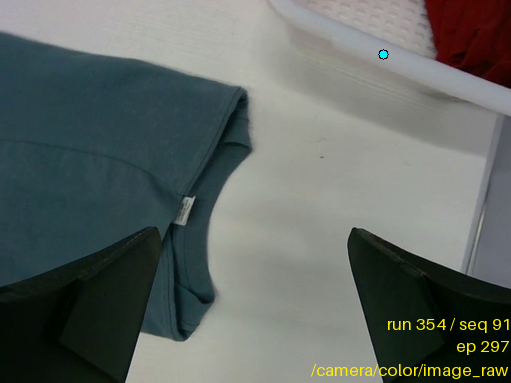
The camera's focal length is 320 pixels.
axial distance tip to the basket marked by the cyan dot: 12.0 centimetres
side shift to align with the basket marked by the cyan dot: right: 8.5 centimetres
